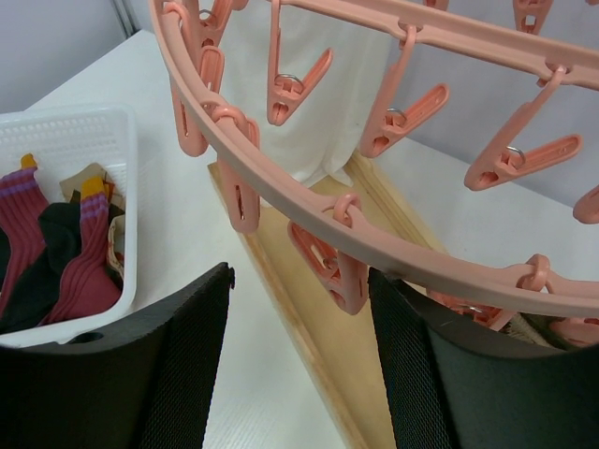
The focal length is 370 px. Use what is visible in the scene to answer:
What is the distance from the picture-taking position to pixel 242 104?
44.6 centimetres

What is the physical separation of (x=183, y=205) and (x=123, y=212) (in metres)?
0.090

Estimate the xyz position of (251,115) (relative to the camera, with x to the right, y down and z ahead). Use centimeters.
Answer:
(-6.6, -14.1, 46.3)

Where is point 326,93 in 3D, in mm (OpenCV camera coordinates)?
(28, -164, 448)

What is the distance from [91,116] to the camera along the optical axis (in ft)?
1.815

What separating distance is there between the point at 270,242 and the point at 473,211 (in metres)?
0.333

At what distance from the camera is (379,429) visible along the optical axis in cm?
42.5

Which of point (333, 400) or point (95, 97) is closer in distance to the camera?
point (333, 400)

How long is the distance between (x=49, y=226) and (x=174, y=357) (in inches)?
21.38

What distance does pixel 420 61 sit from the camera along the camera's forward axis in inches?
22.41

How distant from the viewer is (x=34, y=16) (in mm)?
681

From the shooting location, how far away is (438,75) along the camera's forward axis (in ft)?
1.875

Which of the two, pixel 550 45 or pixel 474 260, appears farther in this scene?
pixel 474 260

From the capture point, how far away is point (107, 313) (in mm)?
388

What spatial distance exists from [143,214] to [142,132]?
0.182 meters

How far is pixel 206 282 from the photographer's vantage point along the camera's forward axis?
0.116m

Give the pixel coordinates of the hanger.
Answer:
[281, 201]

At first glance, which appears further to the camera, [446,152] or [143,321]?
[446,152]
